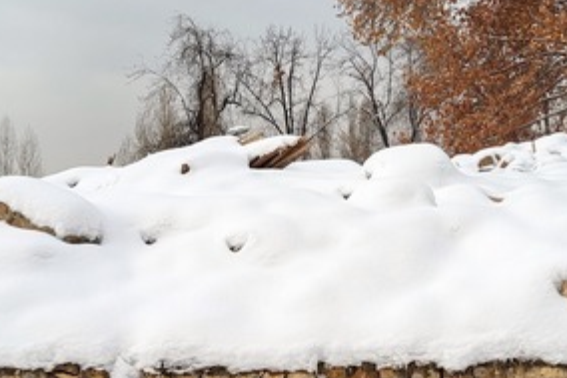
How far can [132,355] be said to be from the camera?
12.5 ft

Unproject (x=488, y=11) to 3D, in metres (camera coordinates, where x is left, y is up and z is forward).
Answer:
(-3.80, 3.26, 14.48)

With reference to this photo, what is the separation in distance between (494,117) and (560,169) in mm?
7081

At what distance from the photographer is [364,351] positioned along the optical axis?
3.69 metres

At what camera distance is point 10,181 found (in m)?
4.87

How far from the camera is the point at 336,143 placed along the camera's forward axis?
30144mm

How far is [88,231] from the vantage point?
4491mm

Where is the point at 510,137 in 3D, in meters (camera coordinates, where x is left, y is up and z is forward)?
(-4.07, 0.92, 13.83)

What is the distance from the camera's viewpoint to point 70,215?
4.49m

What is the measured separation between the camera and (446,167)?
16.9 feet

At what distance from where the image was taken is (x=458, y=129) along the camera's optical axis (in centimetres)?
1418

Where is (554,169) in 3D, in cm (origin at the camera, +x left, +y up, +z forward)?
(-246, 18, 696)

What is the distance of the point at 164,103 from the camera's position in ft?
85.5

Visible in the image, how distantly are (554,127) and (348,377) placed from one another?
12.0 metres
